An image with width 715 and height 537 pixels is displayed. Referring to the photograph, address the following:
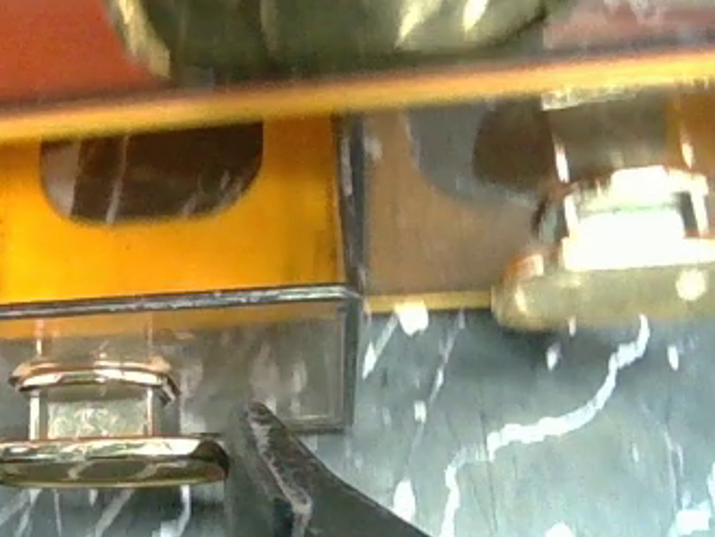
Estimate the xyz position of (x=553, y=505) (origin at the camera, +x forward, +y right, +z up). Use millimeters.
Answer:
(173, 33, -41)

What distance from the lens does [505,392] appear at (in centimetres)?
18.1

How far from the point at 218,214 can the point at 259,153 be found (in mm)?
15

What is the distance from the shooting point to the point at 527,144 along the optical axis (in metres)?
0.143

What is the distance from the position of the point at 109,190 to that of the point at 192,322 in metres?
0.074

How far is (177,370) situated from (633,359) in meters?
0.087

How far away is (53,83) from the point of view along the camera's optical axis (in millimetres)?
111

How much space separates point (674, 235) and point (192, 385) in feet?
0.236

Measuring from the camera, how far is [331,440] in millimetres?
177

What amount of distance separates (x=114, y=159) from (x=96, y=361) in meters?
0.071

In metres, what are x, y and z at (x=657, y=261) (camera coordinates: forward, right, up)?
(0.138, 0.039, 0.001)

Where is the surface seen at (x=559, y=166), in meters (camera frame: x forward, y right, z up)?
(0.146, 0.028, 0.014)

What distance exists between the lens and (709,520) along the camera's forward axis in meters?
0.173

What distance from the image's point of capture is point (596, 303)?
0.149 m

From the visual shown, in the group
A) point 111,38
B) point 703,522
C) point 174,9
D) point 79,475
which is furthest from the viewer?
point 703,522

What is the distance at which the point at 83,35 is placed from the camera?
0.353 feet

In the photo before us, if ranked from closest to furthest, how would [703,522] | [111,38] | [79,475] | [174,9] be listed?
[174,9], [111,38], [79,475], [703,522]

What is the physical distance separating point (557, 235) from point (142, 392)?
0.064 metres

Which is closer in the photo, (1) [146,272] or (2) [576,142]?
(2) [576,142]

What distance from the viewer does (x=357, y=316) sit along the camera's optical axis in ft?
0.422

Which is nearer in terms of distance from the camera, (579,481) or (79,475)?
(79,475)

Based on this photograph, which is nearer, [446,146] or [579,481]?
[446,146]

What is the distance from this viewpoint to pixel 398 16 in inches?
3.12
